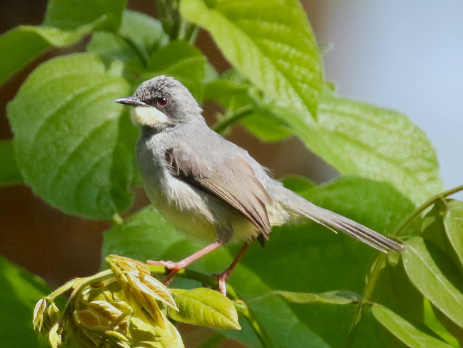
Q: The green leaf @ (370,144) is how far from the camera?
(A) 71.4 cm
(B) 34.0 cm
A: (B)
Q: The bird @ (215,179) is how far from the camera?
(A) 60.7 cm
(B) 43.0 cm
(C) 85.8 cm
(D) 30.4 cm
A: (D)
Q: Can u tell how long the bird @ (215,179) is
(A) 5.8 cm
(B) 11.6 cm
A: (B)
